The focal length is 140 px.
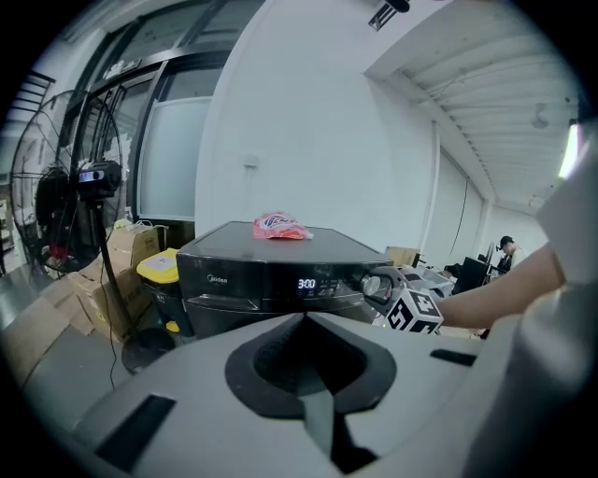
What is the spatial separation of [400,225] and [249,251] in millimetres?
1488

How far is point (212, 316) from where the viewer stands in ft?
0.983

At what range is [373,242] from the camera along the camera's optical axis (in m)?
1.239

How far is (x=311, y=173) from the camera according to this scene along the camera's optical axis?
0.964m

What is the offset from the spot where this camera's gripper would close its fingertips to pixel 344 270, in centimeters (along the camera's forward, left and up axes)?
(22.4, -10.1, -2.2)

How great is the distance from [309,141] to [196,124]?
1.103 m

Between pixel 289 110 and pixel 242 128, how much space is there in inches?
14.03

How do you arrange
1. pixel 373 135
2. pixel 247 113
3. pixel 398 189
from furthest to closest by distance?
pixel 398 189, pixel 373 135, pixel 247 113

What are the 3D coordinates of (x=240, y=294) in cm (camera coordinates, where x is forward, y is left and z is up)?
(29.5, 13.5, -12.5)

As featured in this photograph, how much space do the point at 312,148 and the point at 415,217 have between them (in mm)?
1295

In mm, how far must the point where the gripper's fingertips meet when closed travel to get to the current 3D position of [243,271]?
216

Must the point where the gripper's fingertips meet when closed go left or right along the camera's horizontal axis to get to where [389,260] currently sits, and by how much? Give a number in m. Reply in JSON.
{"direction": "right", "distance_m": 0.261}

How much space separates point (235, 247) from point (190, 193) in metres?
1.239

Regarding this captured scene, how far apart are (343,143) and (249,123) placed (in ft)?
2.321

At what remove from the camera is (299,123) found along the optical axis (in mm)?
843

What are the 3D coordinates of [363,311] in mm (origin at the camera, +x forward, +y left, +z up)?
(392, -199, -225)

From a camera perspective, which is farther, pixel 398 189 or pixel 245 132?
pixel 398 189

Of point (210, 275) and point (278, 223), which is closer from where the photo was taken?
point (210, 275)

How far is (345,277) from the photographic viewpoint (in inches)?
13.33

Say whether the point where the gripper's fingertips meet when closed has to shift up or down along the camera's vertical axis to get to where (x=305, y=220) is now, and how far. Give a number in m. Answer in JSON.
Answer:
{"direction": "up", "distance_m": 0.197}

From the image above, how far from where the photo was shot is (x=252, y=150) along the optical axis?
0.847 metres

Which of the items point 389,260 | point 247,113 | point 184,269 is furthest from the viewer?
point 247,113

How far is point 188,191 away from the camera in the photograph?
1.085 m

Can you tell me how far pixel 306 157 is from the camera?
92.6 cm

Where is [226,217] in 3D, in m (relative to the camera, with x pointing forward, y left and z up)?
(0.938, 0.528, 0.157)

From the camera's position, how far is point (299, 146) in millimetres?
893

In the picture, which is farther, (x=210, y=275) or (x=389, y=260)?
(x=389, y=260)
